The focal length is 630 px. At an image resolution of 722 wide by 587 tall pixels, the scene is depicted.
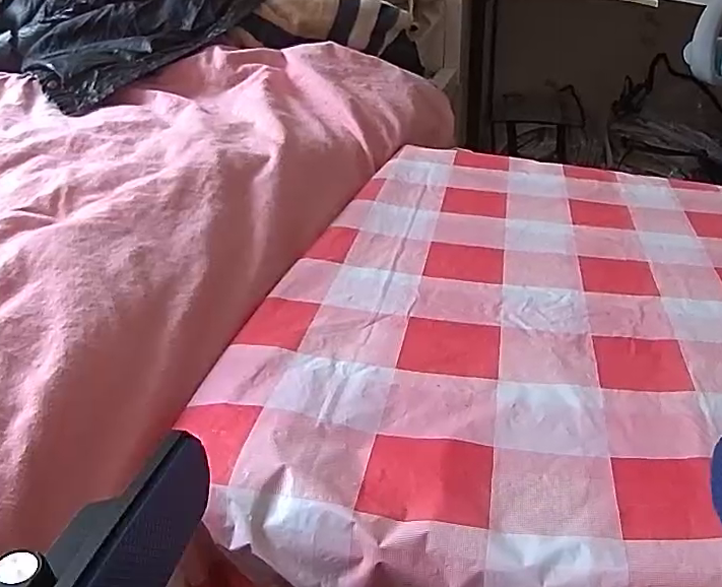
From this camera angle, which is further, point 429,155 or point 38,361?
point 429,155

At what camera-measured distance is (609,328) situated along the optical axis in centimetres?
37.1

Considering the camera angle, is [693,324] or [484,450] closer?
[484,450]

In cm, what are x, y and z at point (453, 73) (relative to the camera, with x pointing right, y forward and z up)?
(17.5, 117.5, 43.4)

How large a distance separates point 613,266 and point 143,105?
1.671ft

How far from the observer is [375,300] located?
404 millimetres

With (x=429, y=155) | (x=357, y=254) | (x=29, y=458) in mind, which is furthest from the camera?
(x=429, y=155)

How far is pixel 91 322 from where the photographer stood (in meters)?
0.31

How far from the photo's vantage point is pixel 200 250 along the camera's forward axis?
39.8cm

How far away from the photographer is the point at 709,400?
0.988ft

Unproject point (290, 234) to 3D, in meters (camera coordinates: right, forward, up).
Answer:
(-0.052, 0.464, 0.044)

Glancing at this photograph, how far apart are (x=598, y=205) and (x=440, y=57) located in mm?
776

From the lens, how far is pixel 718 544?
21.8 cm

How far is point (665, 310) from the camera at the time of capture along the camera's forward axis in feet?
1.26

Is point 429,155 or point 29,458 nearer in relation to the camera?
point 29,458

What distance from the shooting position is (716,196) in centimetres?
54.9

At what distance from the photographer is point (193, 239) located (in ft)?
1.32

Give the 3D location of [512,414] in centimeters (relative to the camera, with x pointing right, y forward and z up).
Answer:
(7.5, 30.6, -6.2)

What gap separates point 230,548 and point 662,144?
155.3 cm

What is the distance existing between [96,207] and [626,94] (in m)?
1.56

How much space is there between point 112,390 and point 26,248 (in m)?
0.12

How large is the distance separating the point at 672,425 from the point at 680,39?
164.8 cm

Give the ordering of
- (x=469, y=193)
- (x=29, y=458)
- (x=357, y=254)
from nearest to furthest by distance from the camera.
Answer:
1. (x=29, y=458)
2. (x=357, y=254)
3. (x=469, y=193)
